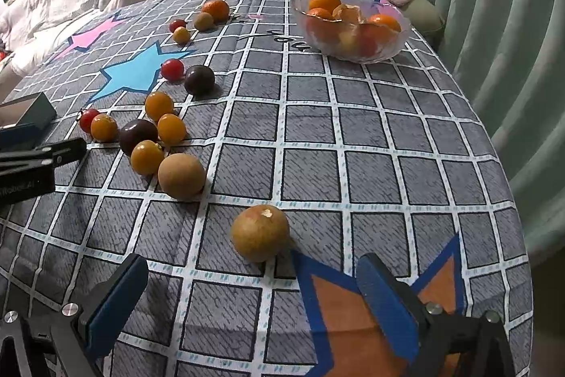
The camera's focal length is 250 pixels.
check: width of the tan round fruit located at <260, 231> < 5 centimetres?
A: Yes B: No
A: Yes
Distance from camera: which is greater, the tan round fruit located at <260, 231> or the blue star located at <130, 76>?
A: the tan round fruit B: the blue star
B: the blue star
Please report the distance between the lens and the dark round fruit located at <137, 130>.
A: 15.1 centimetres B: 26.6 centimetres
A: 15.1 centimetres
